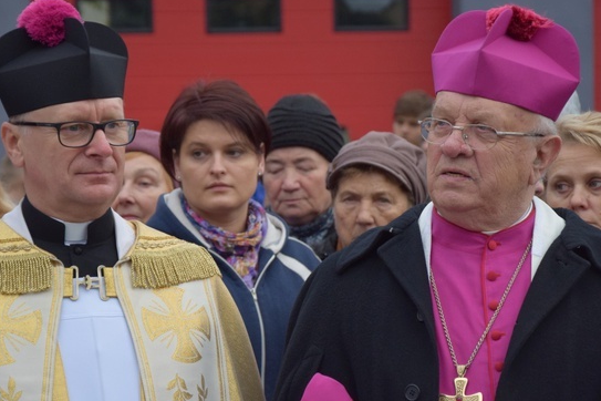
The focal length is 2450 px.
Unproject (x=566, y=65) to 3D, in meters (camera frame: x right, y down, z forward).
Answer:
(0.73, -0.37, 6.73)

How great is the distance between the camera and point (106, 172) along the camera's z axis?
673 centimetres

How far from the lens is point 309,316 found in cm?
658

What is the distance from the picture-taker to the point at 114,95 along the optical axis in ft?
22.7

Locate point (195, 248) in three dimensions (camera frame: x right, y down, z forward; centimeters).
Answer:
(-32, 14, 737)

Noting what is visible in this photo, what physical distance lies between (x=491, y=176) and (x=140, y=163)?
16.5 feet

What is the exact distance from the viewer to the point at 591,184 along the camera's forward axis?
859cm

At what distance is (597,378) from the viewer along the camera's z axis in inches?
241

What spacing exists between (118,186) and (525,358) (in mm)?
1372

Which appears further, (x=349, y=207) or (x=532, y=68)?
(x=349, y=207)

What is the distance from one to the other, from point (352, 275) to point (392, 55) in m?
15.1

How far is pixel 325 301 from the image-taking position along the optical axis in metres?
6.58

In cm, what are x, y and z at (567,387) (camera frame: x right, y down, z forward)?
(66, 46, 609)

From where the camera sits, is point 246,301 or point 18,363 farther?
point 246,301

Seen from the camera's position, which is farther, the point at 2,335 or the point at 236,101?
the point at 236,101

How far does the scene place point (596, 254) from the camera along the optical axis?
6.36 m

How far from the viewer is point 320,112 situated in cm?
1114

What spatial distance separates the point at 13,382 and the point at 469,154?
134cm

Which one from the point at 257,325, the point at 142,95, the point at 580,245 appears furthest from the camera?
the point at 142,95

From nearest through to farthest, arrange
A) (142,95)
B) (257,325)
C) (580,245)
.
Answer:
(580,245) < (257,325) < (142,95)

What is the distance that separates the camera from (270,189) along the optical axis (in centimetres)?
1087

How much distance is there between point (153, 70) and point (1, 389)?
49.1 ft

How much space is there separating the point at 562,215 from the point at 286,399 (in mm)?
982
